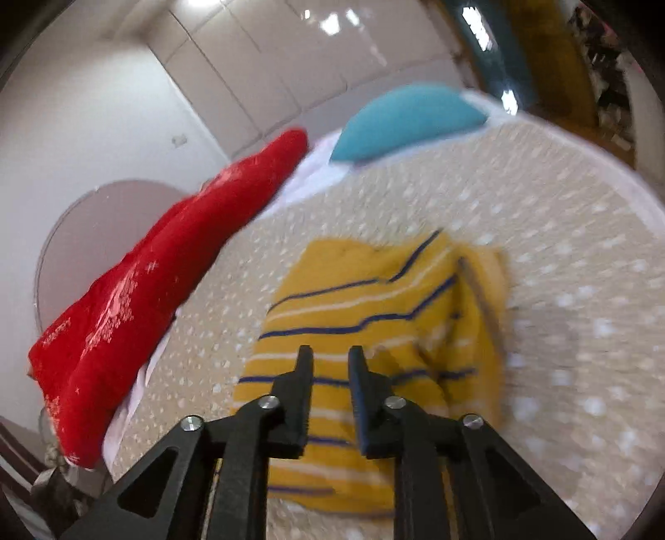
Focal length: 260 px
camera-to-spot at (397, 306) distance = 6.6 inches
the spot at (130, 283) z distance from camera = 19.8 inches
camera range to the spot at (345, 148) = 23.9 inches
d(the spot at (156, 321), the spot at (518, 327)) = 26.7 inches
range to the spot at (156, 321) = 20.4 inches
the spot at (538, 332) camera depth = 5.8 inches
